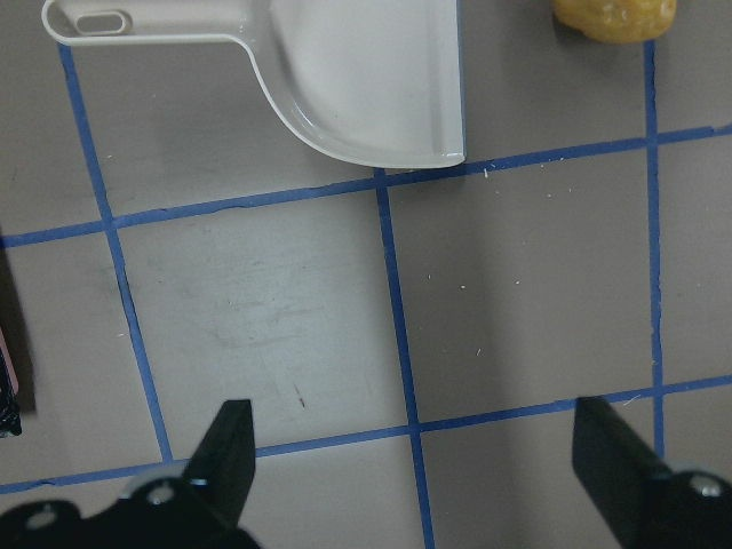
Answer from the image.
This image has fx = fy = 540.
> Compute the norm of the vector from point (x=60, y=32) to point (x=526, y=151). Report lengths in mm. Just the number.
359
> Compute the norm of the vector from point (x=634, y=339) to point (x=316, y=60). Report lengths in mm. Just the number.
383
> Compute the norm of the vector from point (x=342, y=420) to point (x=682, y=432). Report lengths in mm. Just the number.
337
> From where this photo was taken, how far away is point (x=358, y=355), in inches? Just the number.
19.6
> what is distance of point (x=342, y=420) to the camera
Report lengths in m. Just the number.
0.513
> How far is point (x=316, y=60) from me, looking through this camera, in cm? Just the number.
43.9
